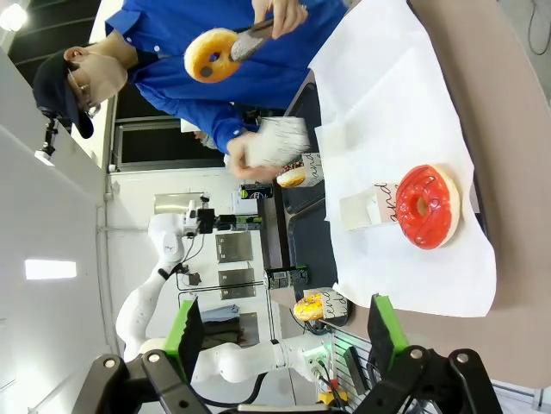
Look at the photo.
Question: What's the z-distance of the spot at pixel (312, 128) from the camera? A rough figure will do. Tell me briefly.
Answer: Roughly 707 mm.

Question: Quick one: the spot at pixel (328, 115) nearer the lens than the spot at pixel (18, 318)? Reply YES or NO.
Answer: YES

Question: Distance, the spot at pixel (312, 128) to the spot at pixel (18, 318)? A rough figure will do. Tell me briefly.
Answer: Looks like 2371 mm.

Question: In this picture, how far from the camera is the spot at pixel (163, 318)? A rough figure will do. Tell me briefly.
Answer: Around 3067 mm.

